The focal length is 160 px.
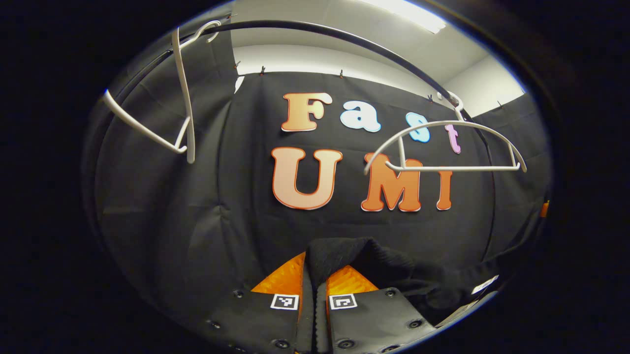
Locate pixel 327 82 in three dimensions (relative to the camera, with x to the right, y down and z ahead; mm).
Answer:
(79, -690, 812)

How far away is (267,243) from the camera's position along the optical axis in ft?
2.311

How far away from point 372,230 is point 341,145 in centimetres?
50.2

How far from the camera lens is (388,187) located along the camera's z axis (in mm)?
718

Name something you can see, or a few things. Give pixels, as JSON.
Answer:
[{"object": "ceiling light panel", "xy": [408, 10]}]

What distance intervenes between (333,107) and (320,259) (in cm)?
86.2

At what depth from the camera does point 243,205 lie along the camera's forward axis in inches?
27.88

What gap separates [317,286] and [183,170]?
67.9cm

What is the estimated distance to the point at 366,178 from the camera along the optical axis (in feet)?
2.394

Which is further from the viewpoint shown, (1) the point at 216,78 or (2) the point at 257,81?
(2) the point at 257,81

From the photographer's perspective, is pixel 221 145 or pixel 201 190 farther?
pixel 221 145

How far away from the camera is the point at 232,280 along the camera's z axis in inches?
21.97

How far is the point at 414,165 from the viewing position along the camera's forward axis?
0.727 m

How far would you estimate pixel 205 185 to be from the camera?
58.9 cm

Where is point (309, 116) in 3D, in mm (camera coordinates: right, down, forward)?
(-25, -380, 777)

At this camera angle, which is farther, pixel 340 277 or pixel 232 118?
pixel 232 118

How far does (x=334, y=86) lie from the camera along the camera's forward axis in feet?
2.658

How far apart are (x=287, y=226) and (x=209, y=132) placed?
2.128 ft
